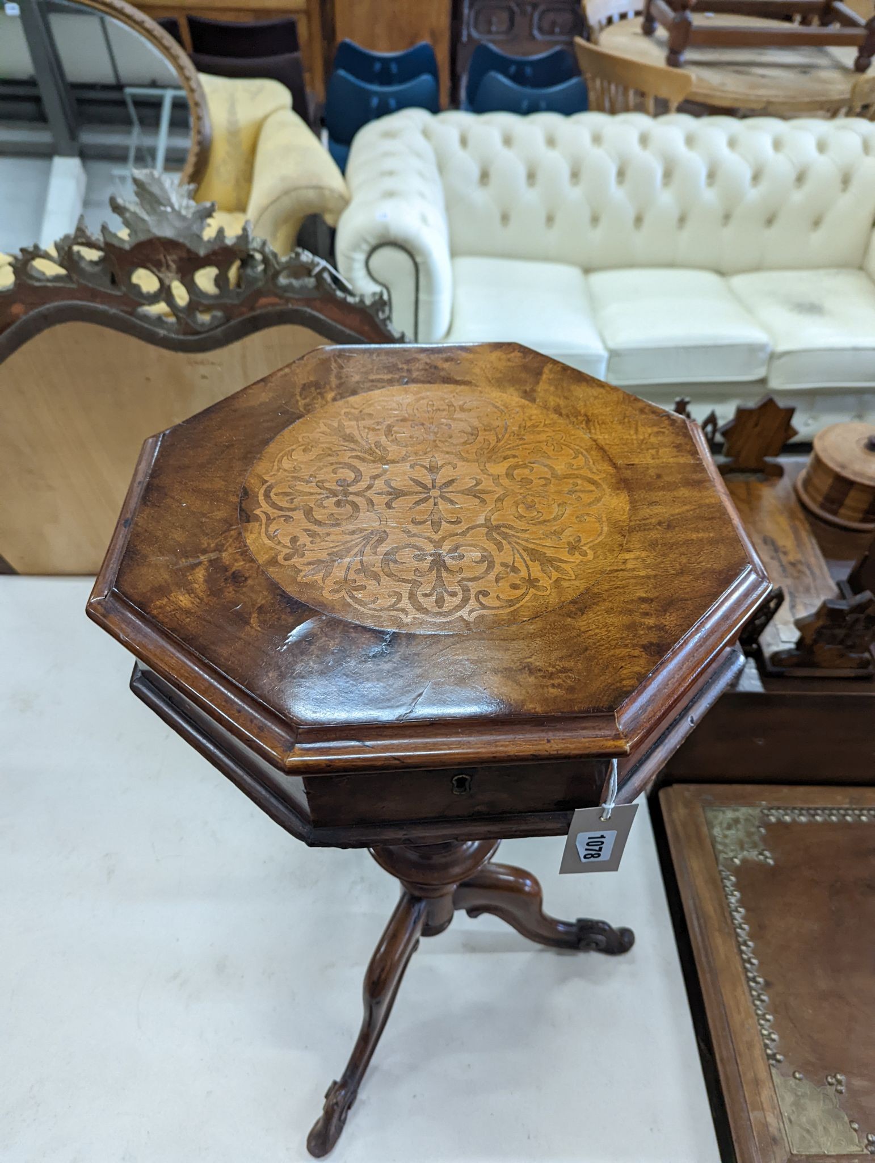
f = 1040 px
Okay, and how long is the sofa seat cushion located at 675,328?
roughly 56 centimeters
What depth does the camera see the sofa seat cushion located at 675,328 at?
roughly 318 centimeters
